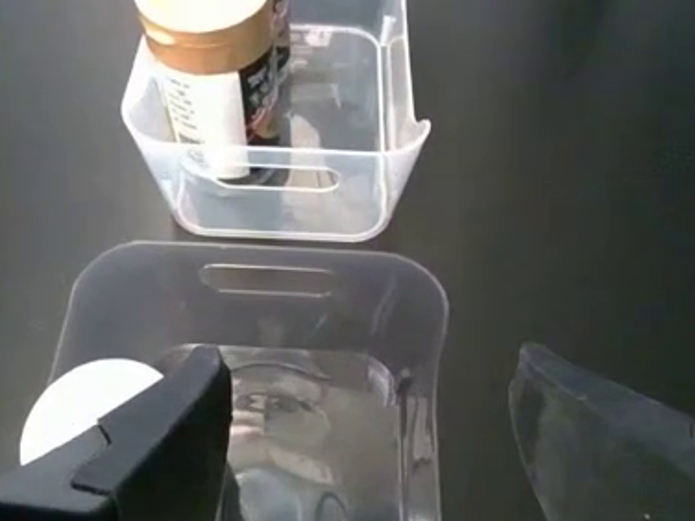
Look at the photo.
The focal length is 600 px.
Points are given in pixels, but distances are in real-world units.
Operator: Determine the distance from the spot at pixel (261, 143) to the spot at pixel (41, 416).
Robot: 18.8 cm
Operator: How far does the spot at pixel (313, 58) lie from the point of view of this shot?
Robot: 41.3 cm
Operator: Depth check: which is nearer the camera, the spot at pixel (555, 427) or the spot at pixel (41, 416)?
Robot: The spot at pixel (555, 427)
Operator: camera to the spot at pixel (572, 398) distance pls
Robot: 8.5 cm
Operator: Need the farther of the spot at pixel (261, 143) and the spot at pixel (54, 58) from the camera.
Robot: The spot at pixel (54, 58)
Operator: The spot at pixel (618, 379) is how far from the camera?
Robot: 30.4 cm
